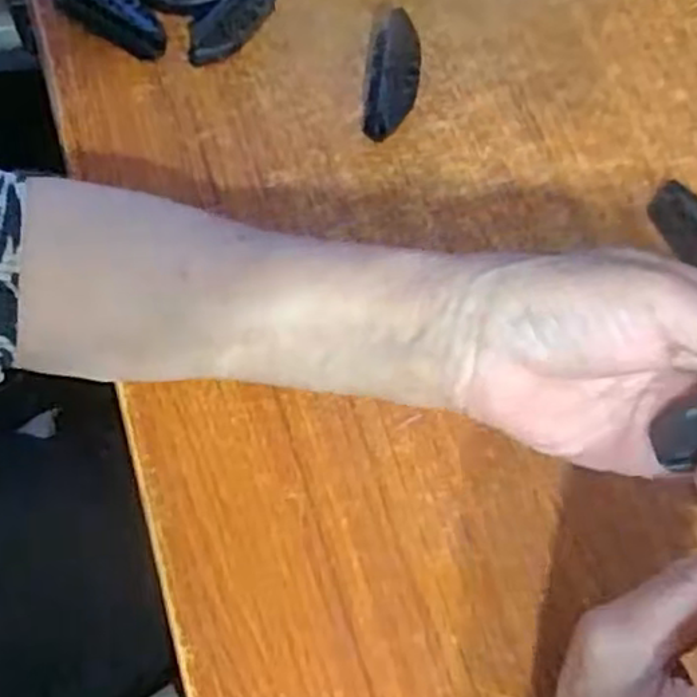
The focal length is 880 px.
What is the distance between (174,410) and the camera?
0.372 metres

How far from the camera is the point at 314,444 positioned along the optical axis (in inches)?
14.50

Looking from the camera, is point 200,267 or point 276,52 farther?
point 276,52

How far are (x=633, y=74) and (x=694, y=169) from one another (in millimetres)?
62

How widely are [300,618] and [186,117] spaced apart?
23.9 centimetres

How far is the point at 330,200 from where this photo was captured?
1.368ft

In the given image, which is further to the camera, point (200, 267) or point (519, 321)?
point (200, 267)

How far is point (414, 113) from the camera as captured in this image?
43.5cm

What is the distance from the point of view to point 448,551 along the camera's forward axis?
35.6 cm

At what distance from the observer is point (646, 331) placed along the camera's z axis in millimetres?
291

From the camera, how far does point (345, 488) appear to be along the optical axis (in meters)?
0.362

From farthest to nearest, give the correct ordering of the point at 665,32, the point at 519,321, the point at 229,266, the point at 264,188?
1. the point at 665,32
2. the point at 264,188
3. the point at 229,266
4. the point at 519,321

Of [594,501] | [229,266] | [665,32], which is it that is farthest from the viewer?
[665,32]

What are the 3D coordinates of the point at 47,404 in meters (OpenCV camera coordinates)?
(-0.169, 0.031, 0.493)

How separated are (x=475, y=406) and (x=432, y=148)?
0.163 m

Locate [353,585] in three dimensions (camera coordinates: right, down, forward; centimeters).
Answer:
(0.2, 9.1, 34.9)

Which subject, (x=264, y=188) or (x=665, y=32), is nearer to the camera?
(x=264, y=188)

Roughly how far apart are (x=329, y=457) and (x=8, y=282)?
5.67 inches

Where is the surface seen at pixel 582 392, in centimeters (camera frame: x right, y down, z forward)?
(8.2, 1.5, 31.6)

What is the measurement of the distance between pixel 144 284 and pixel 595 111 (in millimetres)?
248

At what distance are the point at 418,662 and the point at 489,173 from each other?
224mm

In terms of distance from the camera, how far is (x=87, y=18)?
1.449ft

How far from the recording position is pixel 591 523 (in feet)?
1.189
